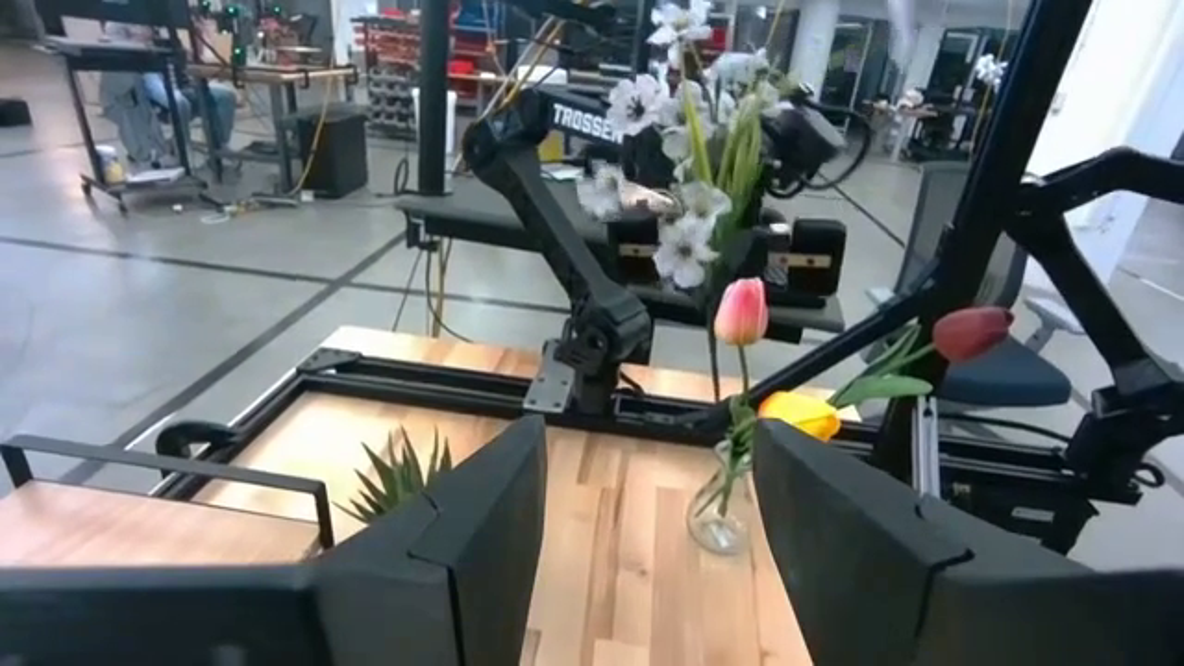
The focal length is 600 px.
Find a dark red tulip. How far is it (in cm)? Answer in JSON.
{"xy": [972, 330], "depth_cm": 39.2}
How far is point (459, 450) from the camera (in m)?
0.695
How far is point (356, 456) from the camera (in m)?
0.665
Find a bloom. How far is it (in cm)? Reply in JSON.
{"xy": [742, 315], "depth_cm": 43.2}
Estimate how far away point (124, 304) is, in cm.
261.9
